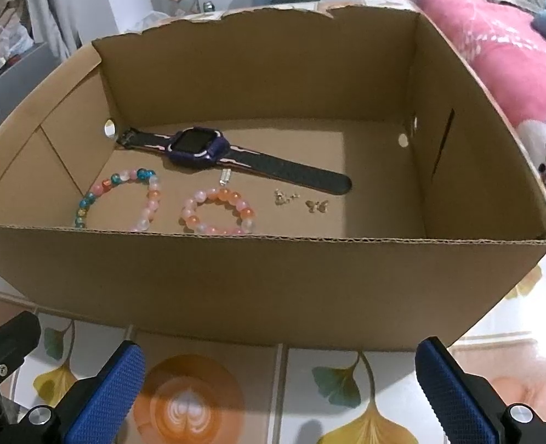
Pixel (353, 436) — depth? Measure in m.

0.143 meters.

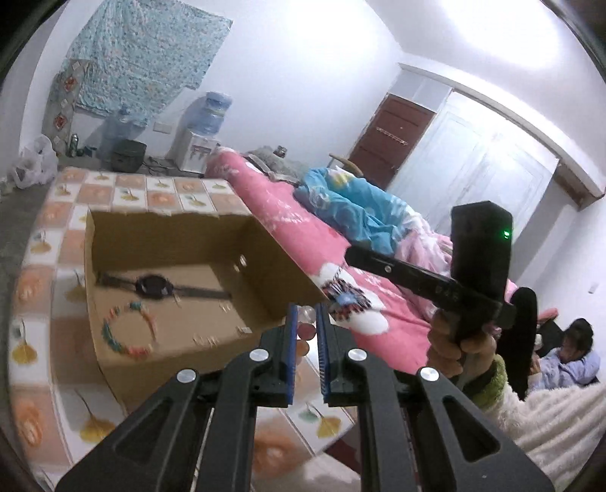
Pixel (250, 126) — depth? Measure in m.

2.032 meters.

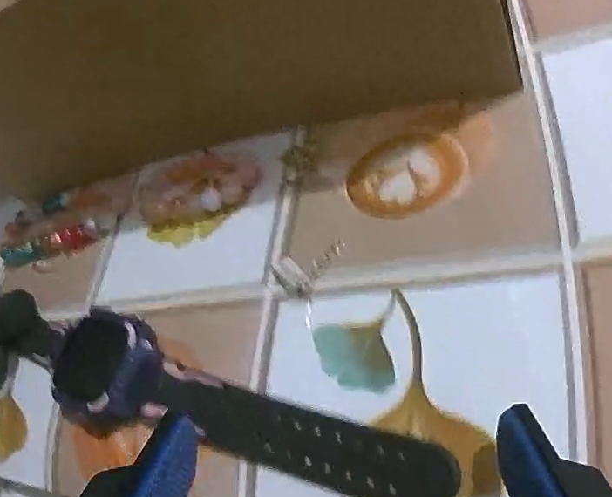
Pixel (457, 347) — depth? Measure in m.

0.137 meters.

